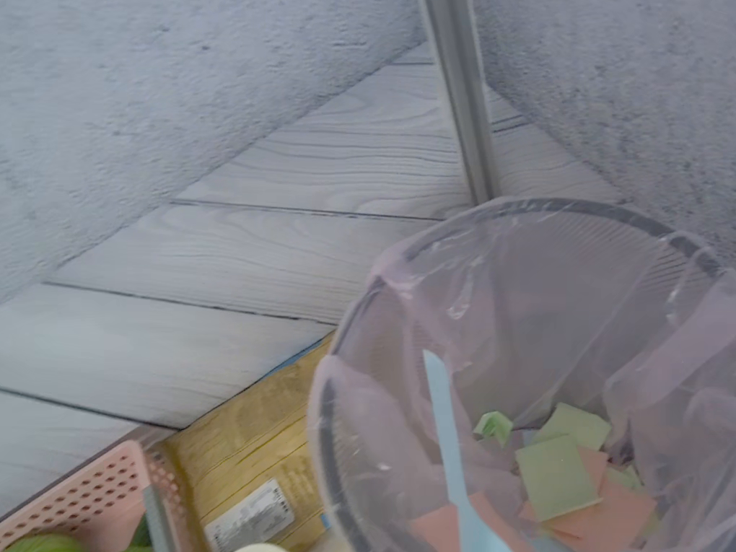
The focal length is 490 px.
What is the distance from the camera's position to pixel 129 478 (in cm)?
56.8

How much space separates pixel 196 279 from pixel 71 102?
0.553ft

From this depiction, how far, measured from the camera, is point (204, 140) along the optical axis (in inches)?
19.97

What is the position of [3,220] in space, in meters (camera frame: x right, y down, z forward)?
(-0.292, -0.036, 0.484)

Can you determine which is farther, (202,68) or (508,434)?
(202,68)

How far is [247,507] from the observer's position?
1.712 feet

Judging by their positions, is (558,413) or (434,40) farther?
(434,40)

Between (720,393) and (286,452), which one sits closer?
(720,393)

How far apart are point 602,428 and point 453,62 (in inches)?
13.75

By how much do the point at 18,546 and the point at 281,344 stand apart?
11.89 inches

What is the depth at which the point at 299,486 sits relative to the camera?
0.514m

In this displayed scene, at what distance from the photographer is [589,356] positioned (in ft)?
1.142

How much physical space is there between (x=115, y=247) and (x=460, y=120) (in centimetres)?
35.3

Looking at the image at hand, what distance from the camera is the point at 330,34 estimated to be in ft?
1.618

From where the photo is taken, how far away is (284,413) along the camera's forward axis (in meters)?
0.567

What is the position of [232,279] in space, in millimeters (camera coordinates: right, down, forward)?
(-135, 9, 558)

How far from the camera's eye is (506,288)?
0.344 meters
